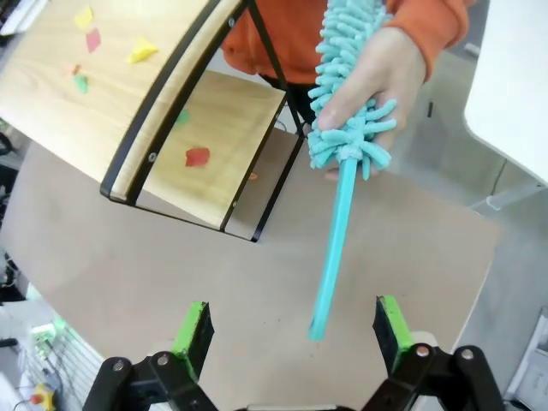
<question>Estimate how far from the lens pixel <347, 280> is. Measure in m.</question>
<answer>Approximately 0.488 m.</answer>
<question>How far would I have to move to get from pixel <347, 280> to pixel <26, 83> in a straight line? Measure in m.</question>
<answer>I get 0.554 m.</answer>
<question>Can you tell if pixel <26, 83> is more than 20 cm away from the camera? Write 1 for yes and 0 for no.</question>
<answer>1</answer>
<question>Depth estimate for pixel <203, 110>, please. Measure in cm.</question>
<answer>About 41.1 cm from the camera.</answer>
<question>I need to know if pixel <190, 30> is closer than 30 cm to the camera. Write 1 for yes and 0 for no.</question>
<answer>1</answer>
